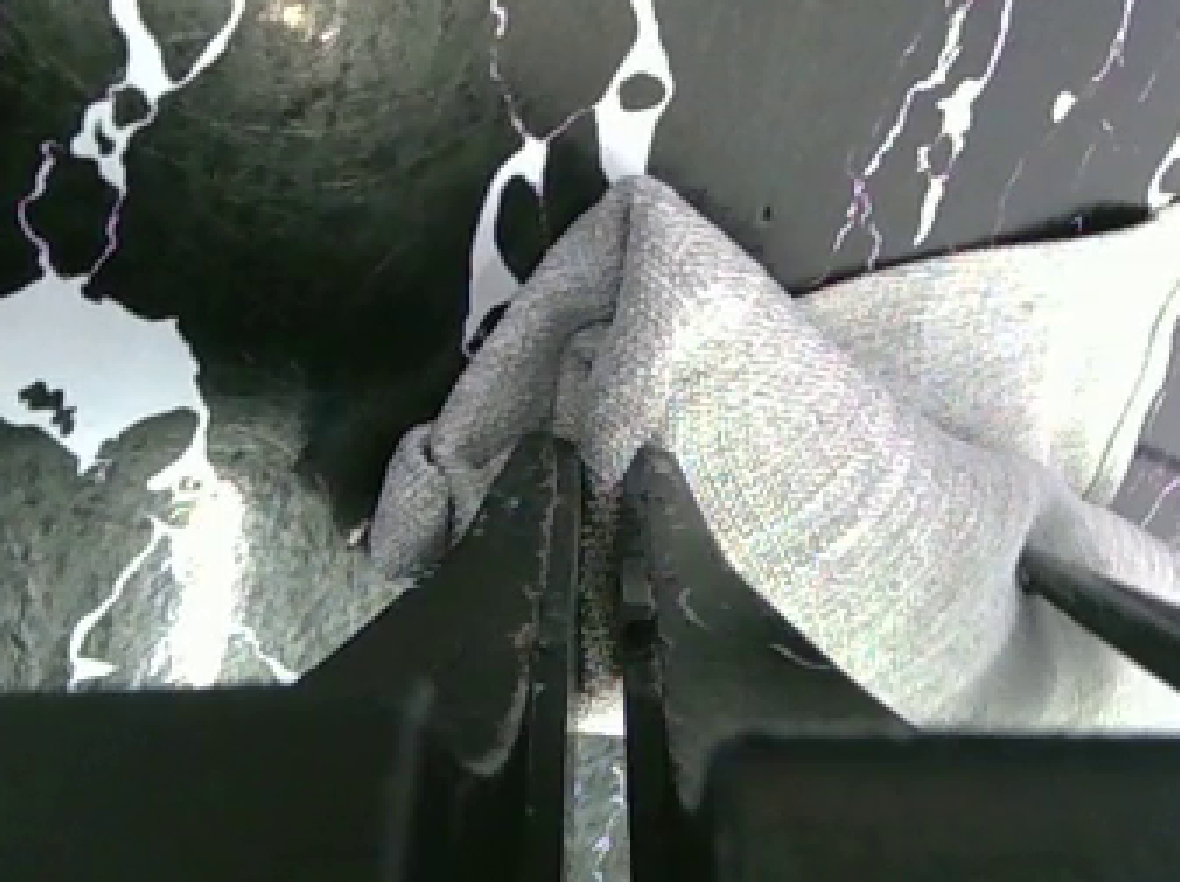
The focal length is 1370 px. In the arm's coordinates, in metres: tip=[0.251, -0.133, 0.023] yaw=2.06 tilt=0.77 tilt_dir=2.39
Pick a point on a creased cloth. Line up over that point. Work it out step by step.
Creased cloth: pixel (891, 432)
Spot straight below the gripper: (610, 466)
Error right in the image ≈ 0.043 m
Error up in the image ≈ -0.017 m, after correcting for the viewing angle (in raw pixels, the point is above the landing spot)
Image right, in the arm's axes = (cos(yaw), sin(yaw)) = (cos(2.06), sin(2.06)) = (-0.470, 0.883)
Image up, in the arm's axes = (-sin(yaw), cos(yaw)) = (-0.883, -0.470)
Move = error right × image right + error up × image up = 0.043 × (-0.470, 0.883) + (-0.017) × (-0.883, -0.470) = (-0.005, 0.046) m
New position = tip + move = (0.251, -0.133) + (-0.005, 0.046) = (0.246, -0.087) m
Length of the move = √((-0.005)² + 0.046²) = 0.046 m
Lined up already (within 0.02 m)? 0.046 ≥ 0.02, so no
